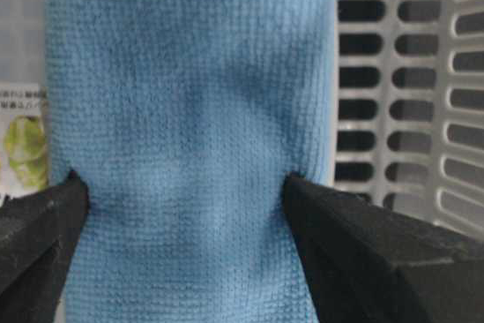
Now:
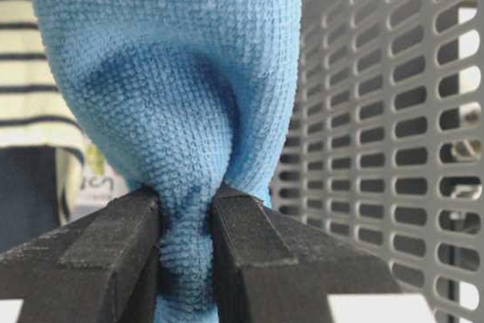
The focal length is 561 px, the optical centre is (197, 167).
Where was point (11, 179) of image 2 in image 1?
out of view
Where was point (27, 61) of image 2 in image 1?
out of view
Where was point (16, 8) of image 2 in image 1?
out of view
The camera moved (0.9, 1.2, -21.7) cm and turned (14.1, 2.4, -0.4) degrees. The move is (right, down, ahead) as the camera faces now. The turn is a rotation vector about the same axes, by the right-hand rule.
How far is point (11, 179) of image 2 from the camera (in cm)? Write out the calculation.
Match in image 1: out of view, so can't triangulate
Depth: about 38.9 cm
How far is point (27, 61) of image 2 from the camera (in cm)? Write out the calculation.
Match in image 1: out of view, so can't triangulate
Depth: about 34.0 cm
